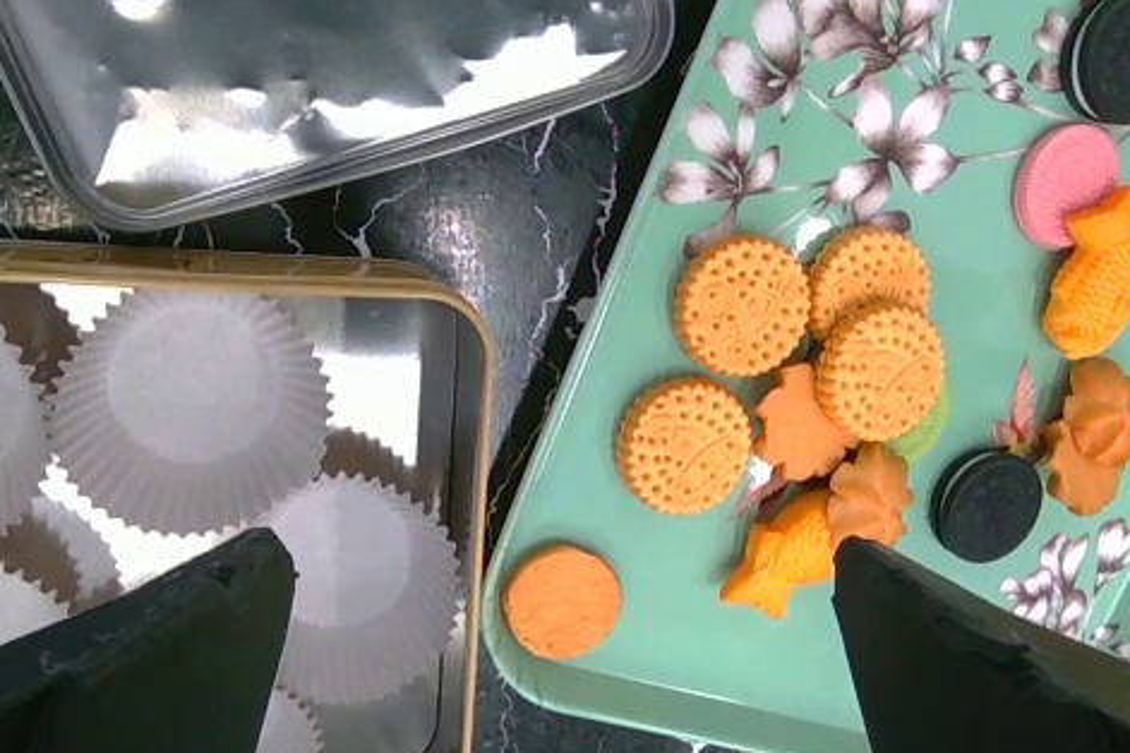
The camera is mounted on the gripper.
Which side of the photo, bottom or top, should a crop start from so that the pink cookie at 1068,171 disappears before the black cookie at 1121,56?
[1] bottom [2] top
[1]

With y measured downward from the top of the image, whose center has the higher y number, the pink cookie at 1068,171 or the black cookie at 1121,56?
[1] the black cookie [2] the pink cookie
[2]

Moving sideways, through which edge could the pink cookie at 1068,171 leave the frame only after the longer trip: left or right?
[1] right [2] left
[2]

